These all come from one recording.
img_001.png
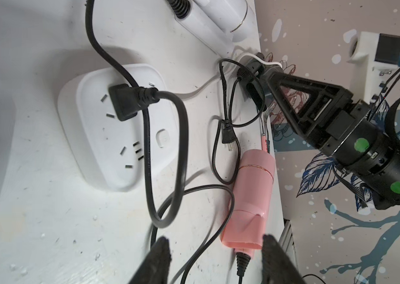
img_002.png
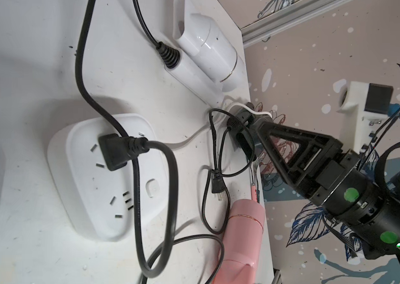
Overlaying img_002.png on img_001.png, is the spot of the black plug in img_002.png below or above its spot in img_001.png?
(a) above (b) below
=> b
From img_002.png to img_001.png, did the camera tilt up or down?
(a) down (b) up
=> a
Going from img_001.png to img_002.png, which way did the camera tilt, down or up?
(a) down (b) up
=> b
